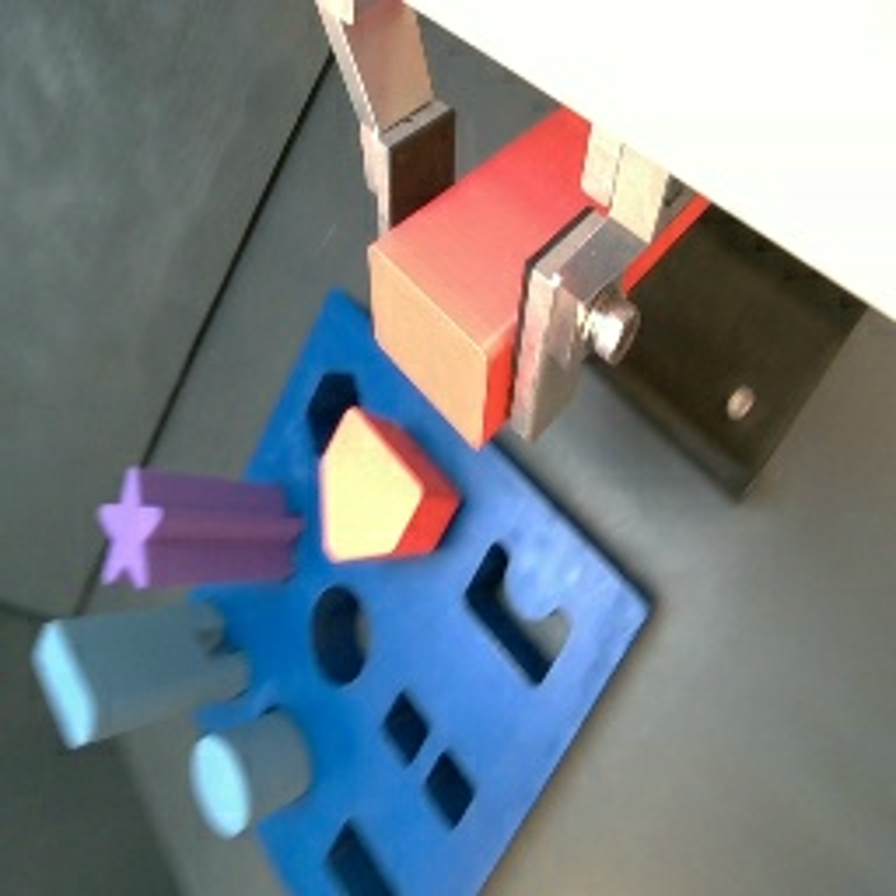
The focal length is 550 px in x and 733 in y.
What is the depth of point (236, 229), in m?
0.44
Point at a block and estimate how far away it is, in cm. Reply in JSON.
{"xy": [379, 495], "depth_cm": 25.5}
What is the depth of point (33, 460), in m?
0.45
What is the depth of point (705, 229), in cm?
28.8
